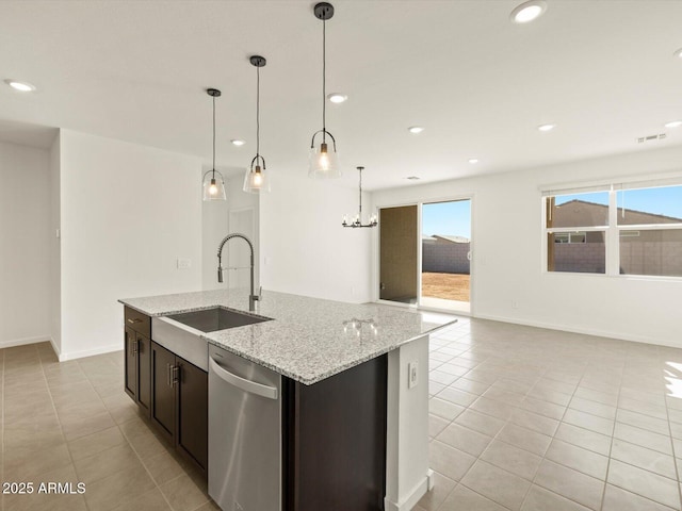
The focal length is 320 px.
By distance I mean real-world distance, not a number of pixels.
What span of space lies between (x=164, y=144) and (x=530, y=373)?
5.03m

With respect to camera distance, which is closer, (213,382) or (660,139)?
(213,382)

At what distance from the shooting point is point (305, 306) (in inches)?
92.9

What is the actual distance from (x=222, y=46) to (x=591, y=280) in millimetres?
5606

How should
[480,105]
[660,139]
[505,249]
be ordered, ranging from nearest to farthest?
[480,105] → [660,139] → [505,249]

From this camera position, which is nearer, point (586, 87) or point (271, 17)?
point (271, 17)

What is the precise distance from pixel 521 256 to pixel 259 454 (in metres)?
5.46

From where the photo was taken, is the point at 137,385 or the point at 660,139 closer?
the point at 137,385

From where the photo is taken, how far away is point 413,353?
64.2 inches

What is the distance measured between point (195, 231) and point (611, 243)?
608 cm

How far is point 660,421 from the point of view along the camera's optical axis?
2445 millimetres

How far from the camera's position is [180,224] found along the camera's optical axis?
14.8 feet

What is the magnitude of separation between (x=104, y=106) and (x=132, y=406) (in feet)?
8.92

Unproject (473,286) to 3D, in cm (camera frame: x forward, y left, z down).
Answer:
(605, -249, 59)

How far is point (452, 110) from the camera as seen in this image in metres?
3.13

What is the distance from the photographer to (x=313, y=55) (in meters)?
2.21

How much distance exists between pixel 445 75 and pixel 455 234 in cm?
467

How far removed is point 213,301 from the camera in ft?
8.13

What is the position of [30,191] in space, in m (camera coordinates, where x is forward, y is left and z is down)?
(4.35, 4.20, -0.87)

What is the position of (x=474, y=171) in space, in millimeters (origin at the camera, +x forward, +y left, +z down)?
(5629, -2338, -1463)

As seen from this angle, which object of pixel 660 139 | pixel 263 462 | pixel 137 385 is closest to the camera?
pixel 263 462

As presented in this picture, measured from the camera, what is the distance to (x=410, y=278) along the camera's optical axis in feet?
23.9

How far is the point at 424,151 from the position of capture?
448cm
